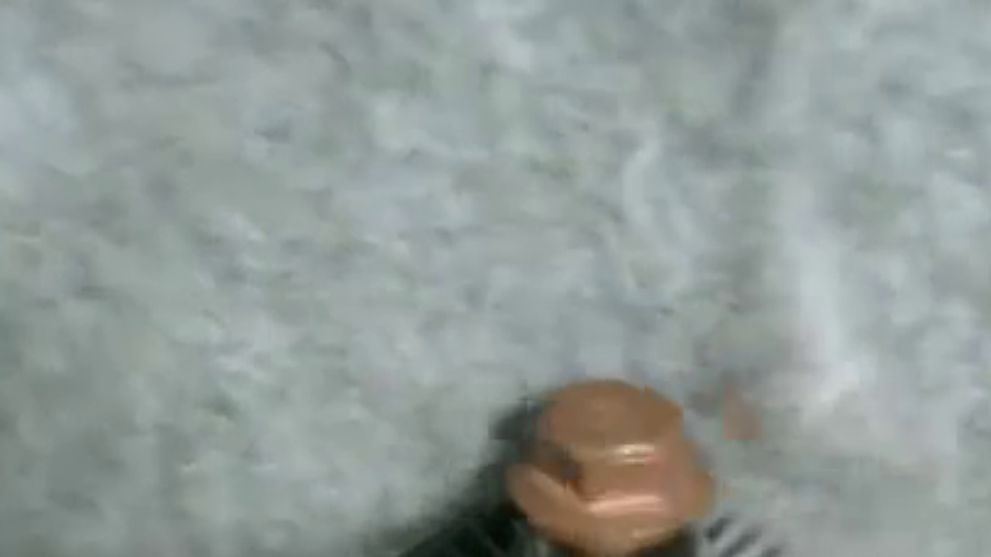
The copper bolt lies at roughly 11.0 cm from the camera.
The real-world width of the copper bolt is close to 1.9 cm.
